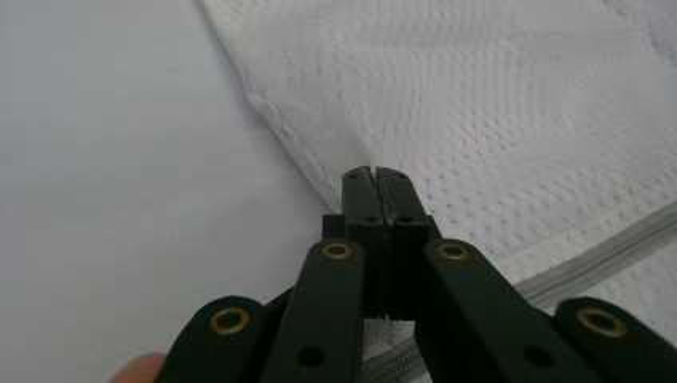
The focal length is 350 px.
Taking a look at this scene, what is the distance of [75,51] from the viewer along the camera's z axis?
0.148 metres

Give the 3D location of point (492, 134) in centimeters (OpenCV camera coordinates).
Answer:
(7.6, -2.8, 17.1)

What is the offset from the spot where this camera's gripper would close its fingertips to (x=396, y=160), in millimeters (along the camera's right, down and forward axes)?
(16, -16, 45)

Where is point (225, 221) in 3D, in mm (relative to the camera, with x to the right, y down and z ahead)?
(-43, 11, 132)

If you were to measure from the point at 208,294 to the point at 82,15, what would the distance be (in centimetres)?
13.7

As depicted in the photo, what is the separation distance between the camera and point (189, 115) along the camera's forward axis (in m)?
0.147

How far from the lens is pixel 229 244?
0.421ft

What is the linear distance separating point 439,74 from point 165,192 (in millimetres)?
143

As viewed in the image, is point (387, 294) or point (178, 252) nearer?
point (387, 294)

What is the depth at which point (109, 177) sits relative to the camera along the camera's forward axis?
129mm

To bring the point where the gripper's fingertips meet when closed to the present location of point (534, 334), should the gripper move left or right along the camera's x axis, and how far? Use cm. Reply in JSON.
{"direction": "right", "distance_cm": 2.0}

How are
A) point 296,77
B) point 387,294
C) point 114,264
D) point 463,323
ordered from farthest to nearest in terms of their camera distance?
point 296,77 > point 114,264 > point 387,294 > point 463,323

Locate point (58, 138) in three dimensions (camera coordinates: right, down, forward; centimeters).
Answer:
(-10.7, -2.1, 13.2)

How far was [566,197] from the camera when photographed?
6.29 inches

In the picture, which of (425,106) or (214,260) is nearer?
(214,260)

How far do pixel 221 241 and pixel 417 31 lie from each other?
6.13 inches

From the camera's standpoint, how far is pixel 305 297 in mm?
61

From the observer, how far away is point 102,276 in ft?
0.375

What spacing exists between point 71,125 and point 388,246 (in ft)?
0.439

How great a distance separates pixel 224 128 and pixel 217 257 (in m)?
0.053

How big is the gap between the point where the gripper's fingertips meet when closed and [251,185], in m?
0.047

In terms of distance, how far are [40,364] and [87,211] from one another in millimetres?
49

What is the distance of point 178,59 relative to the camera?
0.158 meters

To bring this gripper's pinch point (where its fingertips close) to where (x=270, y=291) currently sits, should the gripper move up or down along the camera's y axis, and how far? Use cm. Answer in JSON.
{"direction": "down", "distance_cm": 3.4}

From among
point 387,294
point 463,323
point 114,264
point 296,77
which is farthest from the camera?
point 296,77

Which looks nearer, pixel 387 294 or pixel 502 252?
pixel 387 294

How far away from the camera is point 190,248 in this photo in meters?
0.125
